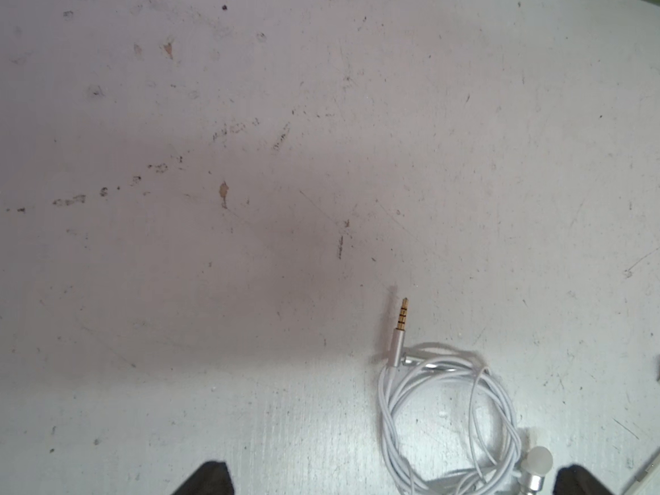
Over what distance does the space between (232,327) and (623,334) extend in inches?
8.16

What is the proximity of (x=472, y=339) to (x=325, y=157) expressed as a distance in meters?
0.112

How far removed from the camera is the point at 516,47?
0.195 m

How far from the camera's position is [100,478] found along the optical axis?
176mm

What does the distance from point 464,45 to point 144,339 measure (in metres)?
0.201

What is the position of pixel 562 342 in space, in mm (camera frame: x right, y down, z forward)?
(126, 48, 185)

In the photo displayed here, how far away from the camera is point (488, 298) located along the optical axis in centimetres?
18.6

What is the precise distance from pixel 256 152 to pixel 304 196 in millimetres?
28

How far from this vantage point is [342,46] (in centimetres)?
19.2

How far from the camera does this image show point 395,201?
0.615ft

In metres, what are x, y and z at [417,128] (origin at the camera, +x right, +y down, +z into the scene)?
(0.045, -0.056, 0.190)

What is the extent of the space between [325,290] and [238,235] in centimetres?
4.5

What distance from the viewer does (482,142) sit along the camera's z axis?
0.191m

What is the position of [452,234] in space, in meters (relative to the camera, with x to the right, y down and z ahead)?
(0.063, -0.006, 0.187)

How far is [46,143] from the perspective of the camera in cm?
18.5

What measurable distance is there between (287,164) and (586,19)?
184mm

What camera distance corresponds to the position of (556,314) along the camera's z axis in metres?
0.186

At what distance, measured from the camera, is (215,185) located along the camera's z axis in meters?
0.186
